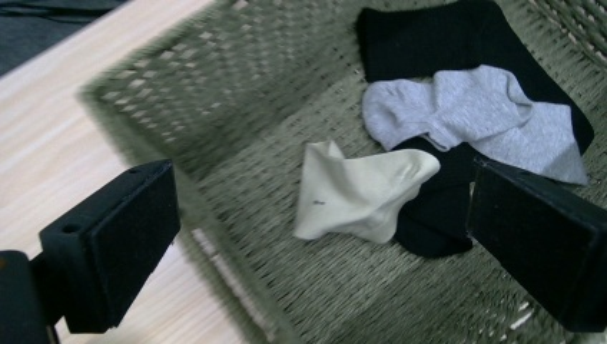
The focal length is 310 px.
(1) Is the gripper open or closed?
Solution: The gripper is open.
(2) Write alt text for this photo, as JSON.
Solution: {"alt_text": "Black gripper jaws above a woven basket containing cream, grey and black socks"}
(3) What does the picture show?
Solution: A gripper is over a woven grey-green basket holding cream, grey and black pieces of fabric that look like socks, on a light wooden surface.
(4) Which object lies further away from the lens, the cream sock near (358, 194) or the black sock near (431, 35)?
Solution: black sock
